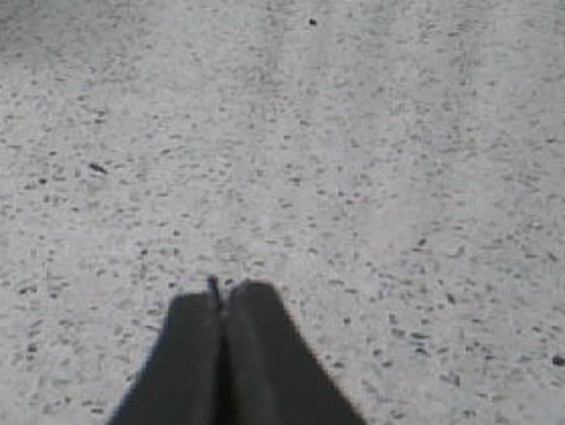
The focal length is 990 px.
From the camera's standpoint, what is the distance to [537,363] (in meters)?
0.224

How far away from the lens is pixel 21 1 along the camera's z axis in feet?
1.161

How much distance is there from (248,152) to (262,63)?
56mm

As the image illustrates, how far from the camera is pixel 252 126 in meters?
0.295

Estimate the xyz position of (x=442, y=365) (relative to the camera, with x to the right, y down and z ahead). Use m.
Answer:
(0.034, 0.032, 0.221)

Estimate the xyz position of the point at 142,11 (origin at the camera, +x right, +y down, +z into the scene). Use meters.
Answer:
(-0.051, -0.073, 0.354)

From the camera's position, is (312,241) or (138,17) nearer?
(312,241)

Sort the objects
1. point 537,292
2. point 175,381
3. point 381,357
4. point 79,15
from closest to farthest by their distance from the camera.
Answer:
point 175,381, point 381,357, point 537,292, point 79,15

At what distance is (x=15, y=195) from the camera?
10.11 inches

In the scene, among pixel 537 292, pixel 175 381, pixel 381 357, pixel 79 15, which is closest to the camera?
pixel 175 381

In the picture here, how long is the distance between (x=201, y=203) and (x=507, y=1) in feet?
0.604

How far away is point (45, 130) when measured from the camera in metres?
0.283

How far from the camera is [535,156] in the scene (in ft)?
0.960

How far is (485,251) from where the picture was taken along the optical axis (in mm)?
254

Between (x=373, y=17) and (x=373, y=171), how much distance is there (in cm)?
10.5

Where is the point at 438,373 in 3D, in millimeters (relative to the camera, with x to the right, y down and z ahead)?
(33, 34, 218)

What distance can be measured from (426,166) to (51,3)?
0.157 metres

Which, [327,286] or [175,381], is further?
[327,286]

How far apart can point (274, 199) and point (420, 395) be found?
72 millimetres

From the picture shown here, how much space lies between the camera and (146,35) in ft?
1.110

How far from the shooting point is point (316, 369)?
0.309ft

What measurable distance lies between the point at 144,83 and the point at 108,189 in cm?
5.9
